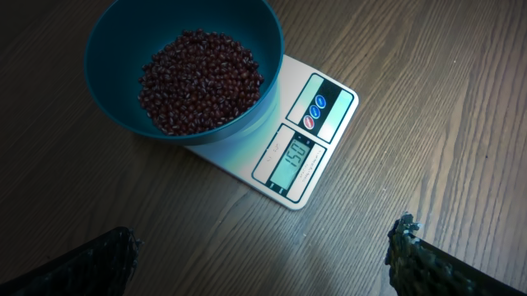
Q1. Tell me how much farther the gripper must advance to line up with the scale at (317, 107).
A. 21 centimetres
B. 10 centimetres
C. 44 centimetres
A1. A

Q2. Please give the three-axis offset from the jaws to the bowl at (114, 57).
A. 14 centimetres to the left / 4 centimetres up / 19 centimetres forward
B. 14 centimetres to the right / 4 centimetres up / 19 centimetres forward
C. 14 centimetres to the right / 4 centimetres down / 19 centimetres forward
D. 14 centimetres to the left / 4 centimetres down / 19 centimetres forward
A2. A

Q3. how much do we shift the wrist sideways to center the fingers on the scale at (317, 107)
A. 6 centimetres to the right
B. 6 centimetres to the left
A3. A

